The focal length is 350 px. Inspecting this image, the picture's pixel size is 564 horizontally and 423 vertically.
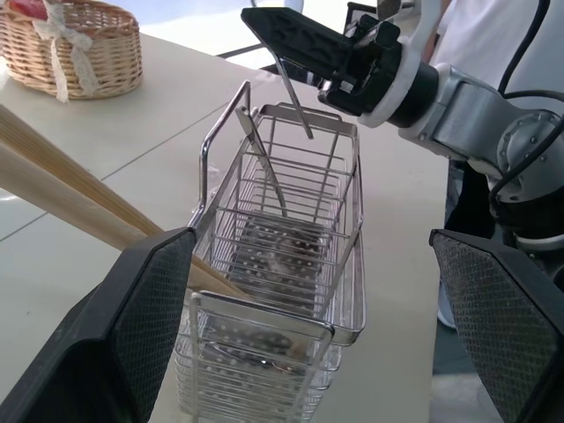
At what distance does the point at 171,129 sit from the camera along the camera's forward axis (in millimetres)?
492

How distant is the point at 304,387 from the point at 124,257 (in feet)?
0.416

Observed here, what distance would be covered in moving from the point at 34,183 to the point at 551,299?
10.8 cm

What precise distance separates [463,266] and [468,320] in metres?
0.013

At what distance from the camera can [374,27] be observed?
0.214 metres

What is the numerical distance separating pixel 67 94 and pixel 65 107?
0.058 ft

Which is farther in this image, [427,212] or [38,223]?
[427,212]

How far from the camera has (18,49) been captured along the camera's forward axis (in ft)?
1.526

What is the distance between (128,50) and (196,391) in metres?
0.515

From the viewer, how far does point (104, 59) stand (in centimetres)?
49.4

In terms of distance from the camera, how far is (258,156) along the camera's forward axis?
0.722 ft

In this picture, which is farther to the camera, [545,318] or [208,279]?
[208,279]

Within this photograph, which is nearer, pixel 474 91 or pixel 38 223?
pixel 474 91

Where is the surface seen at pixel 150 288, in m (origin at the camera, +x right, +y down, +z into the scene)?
(-0.026, 0.015, 0.070)

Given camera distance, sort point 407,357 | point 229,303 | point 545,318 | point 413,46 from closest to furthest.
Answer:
point 545,318, point 229,303, point 413,46, point 407,357

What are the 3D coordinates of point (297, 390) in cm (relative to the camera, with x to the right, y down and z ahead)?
(0.9, 8.9, 17.1)

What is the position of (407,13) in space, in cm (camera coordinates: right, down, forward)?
(8.2, -12.8, 22.0)

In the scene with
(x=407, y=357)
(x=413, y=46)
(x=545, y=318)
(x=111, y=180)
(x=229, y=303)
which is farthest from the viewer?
(x=111, y=180)

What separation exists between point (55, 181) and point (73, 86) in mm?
502

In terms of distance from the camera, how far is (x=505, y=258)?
7.3 centimetres

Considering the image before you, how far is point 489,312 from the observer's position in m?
0.075

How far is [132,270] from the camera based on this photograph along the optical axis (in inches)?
2.71

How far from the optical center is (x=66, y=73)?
0.477m
